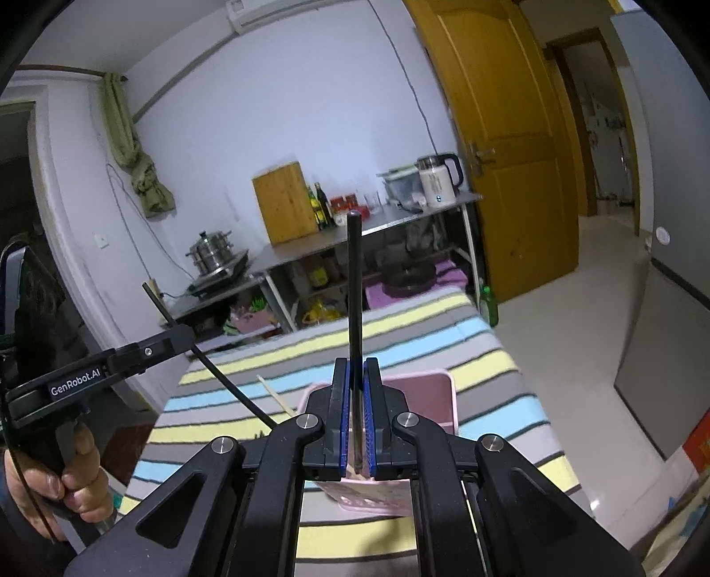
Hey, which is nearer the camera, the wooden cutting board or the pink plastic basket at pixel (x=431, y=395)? pink plastic basket
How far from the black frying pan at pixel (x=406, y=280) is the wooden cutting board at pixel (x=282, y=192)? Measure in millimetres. 868
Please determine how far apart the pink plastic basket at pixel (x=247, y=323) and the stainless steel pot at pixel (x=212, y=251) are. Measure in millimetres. 436
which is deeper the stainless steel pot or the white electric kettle stainless steel pot
